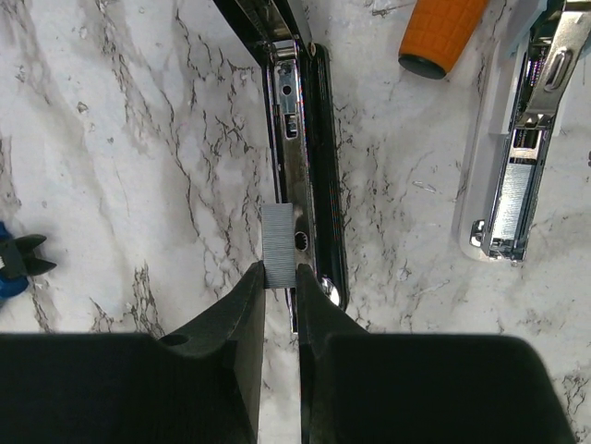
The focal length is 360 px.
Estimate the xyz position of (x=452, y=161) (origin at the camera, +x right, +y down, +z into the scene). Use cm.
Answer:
(7.7, -3.2, 18.0)

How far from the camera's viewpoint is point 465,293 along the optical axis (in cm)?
19.7

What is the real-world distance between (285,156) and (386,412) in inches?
5.94

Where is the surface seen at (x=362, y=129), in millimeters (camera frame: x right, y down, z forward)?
(33, -50, 185)

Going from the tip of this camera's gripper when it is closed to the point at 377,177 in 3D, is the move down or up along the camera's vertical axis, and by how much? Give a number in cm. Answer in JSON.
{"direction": "up", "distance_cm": 4.5}

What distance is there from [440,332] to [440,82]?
5.48 inches

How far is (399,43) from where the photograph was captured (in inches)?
6.70

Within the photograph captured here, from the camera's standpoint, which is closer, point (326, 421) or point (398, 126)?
point (326, 421)

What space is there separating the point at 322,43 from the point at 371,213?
0.090 m

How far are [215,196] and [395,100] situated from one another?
0.112 metres

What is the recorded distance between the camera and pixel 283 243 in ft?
0.466

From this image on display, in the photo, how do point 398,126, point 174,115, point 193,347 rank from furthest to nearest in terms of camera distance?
point 174,115 → point 398,126 → point 193,347

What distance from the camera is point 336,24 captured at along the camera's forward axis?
17.4 centimetres

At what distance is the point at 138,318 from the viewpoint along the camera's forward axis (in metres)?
0.253

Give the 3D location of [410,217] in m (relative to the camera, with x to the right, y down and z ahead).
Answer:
(0.060, -0.005, 0.192)

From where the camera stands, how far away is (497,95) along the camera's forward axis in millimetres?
155

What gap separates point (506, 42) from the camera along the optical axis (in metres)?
0.142

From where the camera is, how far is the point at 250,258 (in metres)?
0.220

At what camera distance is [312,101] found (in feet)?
0.552

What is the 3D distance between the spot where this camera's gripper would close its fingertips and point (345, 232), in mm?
65

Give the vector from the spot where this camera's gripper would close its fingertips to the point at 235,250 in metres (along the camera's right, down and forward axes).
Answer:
(-0.032, -0.004, 0.072)

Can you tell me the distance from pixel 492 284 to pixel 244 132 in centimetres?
15.7

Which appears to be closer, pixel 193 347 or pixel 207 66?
pixel 193 347

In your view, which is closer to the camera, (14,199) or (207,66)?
(207,66)

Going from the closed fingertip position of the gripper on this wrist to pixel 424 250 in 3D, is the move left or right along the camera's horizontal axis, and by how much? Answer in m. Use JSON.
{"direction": "right", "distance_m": 0.075}

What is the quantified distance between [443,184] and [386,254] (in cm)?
4.8

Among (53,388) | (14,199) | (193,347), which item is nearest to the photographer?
(53,388)
